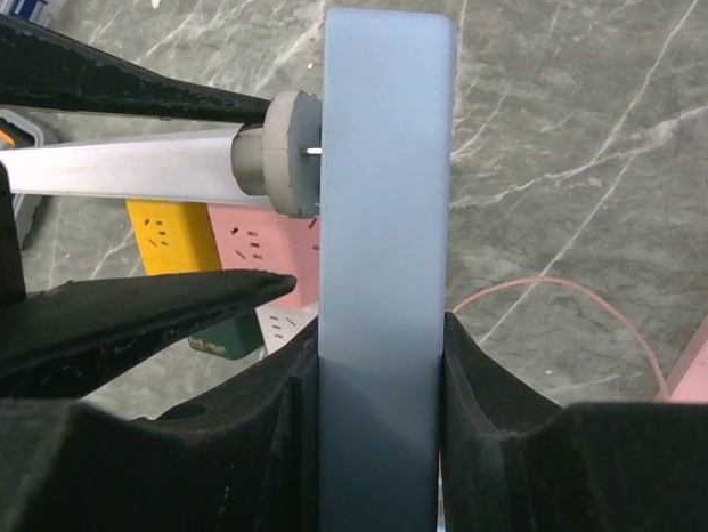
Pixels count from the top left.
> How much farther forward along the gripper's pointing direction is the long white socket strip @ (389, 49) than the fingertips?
1.5 cm
